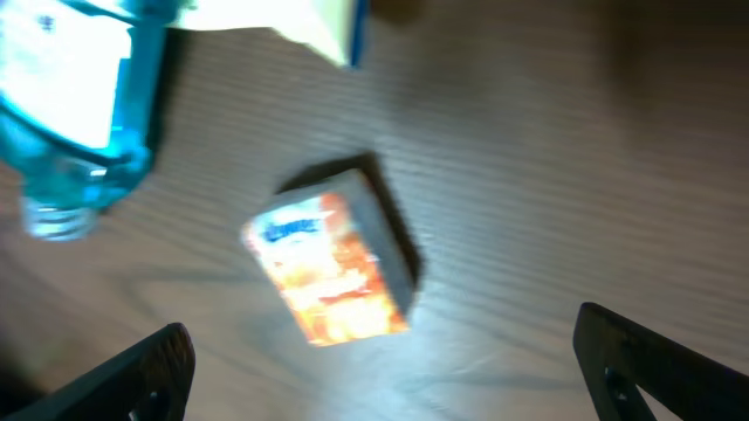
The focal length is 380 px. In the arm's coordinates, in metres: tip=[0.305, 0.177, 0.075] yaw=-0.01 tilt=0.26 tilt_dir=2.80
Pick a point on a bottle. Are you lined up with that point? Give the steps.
Bottle: at (82, 47)
Spot straight below the gripper: (418, 224)
Offset right in the picture ≈ -0.119 m
Offset up in the picture ≈ 0.073 m
Picture right, in the arm's axes = (cos(yaw), sin(yaw)) = (cos(-0.01), sin(-0.01)) = (1.000, -0.010)
Picture up, in the arm's axes = (-sin(yaw), cos(yaw)) = (0.010, 1.000)
Move = offset right × picture right + offset up × picture up = -0.119 × (1.000, -0.010) + 0.073 × (0.010, 1.000) = (-0.118, 0.074) m
New position = tip + move = (0.305, 0.177) + (-0.118, 0.074) = (0.187, 0.251) m
Length of the move = √((-0.118)² + 0.074²) = 0.139 m
Lined up (within 0.02 m)? 0.139 ≥ 0.02, so no
